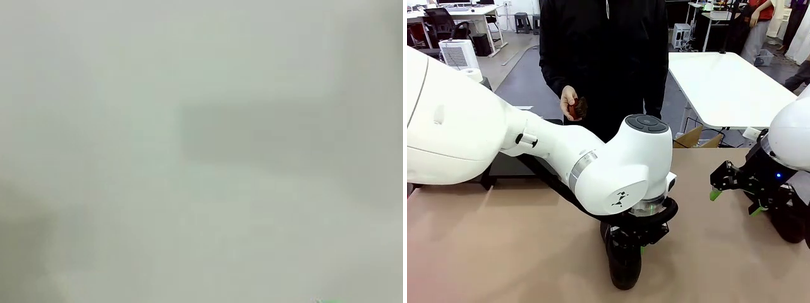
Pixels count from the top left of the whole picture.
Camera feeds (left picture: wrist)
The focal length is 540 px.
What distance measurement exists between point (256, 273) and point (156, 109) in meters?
0.10

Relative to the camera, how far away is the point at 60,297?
1.054 feet

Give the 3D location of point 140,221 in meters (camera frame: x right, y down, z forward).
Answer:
(-0.033, 0.038, 0.294)

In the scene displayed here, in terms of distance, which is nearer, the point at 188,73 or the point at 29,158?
the point at 188,73

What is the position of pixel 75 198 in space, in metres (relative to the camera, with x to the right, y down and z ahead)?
(-0.070, 0.026, 0.296)

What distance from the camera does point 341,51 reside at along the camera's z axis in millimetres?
248

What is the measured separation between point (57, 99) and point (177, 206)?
0.280 feet

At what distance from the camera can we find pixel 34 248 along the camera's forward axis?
1.026 feet

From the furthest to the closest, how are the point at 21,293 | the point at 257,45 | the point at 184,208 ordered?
the point at 21,293, the point at 184,208, the point at 257,45

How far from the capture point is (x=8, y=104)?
28.5 centimetres

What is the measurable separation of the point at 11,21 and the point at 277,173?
6.29 inches

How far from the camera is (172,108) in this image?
27.0 cm

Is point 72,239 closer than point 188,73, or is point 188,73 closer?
point 188,73

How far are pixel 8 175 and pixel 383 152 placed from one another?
206 mm

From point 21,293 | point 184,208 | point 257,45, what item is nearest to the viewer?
point 257,45

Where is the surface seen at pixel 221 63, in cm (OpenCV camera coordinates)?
(1.0, -4.2, 25.9)

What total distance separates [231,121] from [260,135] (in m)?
0.02

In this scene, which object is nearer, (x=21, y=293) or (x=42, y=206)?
(x=42, y=206)

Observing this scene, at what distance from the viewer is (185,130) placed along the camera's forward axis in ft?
0.90

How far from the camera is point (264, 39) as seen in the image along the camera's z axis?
252 mm

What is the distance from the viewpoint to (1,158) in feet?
0.97

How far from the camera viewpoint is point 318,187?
10.66 inches

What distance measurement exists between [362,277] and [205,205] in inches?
3.73
